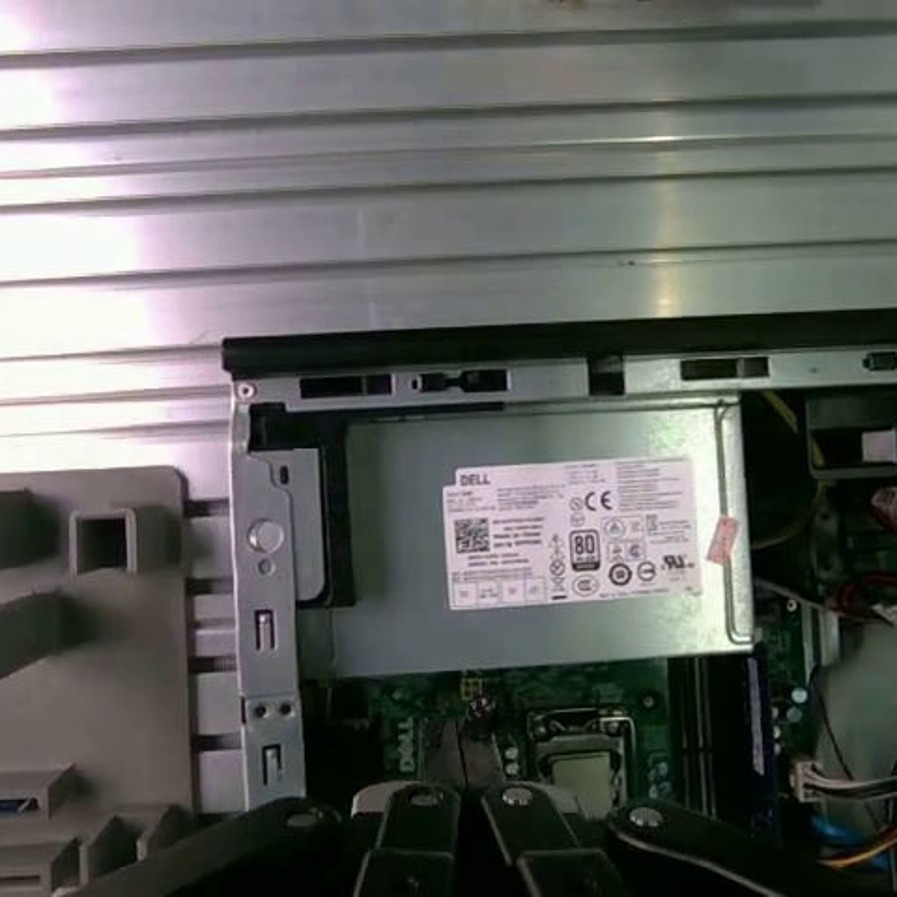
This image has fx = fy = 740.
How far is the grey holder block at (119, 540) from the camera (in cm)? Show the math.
Real size: about 4.5 cm
Edge pixels: (69, 542), (168, 539)
Apparent size = sqrt((168 - 69)^2 + (542 - 539)^2) = 99 px
Depth = focal length * real size / apparent size = 740 * 4.5 / 99 = 33.6 cm
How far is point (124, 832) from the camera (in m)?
0.354
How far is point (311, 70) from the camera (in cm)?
38.4
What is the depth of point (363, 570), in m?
0.222
